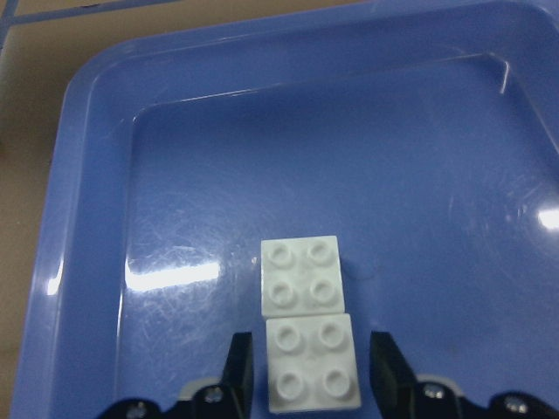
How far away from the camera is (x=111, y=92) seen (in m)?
0.221

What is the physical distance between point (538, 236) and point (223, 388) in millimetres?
152

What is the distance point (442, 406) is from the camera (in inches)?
4.11

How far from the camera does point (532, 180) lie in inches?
7.67

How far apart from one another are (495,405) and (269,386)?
0.073 meters

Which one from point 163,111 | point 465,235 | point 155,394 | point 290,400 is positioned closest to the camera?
point 290,400

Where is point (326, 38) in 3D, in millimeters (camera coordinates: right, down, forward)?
(25, -94, 222)

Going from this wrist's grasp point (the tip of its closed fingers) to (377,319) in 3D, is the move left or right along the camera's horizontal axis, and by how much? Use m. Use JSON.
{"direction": "right", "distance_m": 0.029}

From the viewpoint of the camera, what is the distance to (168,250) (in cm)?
19.5

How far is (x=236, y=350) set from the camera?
142 millimetres

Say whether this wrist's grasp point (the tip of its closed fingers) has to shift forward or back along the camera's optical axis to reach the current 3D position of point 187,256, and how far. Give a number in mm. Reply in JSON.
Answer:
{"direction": "forward", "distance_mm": 32}

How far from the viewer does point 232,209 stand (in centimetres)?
20.2

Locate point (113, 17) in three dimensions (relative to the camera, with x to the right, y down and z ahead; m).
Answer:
(-0.119, -0.136, 0.287)

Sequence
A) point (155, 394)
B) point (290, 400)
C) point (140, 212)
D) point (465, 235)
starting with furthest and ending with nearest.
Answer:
1. point (140, 212)
2. point (465, 235)
3. point (155, 394)
4. point (290, 400)

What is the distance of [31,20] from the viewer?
295 mm

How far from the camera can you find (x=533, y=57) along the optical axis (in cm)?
21.5

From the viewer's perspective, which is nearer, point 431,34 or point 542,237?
point 542,237

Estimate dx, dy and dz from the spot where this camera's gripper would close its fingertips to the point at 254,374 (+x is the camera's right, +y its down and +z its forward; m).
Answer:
(-0.023, 0.009, 0.005)

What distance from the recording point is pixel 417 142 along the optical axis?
211mm

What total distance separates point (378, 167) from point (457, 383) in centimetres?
10.4

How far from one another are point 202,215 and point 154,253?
0.029 meters

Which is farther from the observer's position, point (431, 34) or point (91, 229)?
point (431, 34)

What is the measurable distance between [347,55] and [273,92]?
46 mm

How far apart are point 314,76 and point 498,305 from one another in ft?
0.504

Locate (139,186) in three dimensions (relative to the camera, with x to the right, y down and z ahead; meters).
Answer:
(-0.075, -0.012, 0.214)

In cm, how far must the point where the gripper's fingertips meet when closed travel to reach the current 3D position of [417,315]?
4.8

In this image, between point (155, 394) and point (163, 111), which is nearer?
point (155, 394)
